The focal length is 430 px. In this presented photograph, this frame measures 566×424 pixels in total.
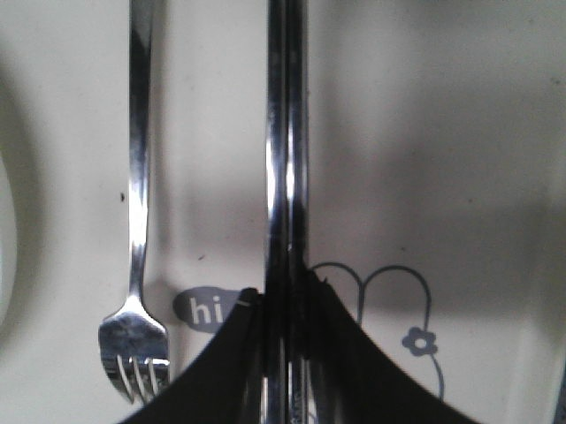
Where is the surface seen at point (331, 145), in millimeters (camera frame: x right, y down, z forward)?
(16, -18, 140)

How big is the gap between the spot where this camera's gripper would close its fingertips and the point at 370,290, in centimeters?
4.3

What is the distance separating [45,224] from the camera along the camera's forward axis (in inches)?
6.11

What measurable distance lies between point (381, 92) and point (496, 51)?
3.4 centimetres

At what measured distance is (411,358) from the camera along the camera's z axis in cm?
15.3

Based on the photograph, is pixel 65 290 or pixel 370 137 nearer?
pixel 370 137

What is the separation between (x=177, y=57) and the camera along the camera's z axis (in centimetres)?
13.8

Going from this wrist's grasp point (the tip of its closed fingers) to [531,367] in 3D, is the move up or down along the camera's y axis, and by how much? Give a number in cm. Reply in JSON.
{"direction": "down", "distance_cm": 2.4}

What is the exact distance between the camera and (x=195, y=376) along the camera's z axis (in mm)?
74

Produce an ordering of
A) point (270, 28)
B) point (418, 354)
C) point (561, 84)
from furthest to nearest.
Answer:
point (418, 354)
point (561, 84)
point (270, 28)

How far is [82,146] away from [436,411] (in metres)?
0.132

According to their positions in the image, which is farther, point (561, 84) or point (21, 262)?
point (21, 262)

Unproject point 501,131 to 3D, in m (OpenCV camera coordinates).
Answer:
(0.068, -0.022, 0.134)

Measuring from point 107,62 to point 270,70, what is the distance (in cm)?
6.8

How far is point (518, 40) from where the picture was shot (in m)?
0.128

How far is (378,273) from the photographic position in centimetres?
14.8

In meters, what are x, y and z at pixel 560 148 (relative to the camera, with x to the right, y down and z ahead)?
(0.084, -0.016, 0.132)

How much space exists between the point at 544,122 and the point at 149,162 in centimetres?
12.4

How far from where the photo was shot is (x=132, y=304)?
145mm

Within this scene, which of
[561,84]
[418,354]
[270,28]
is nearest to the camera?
[270,28]

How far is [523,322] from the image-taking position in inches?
5.76

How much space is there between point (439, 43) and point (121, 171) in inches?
4.29

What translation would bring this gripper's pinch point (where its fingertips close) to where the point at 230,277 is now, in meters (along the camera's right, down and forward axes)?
(-0.021, -0.005, 0.037)

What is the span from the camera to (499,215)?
0.458 feet

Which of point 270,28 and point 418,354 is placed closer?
point 270,28

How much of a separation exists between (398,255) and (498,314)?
0.127ft

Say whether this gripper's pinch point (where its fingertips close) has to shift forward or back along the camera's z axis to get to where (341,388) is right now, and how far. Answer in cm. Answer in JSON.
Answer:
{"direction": "back", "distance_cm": 4.6}
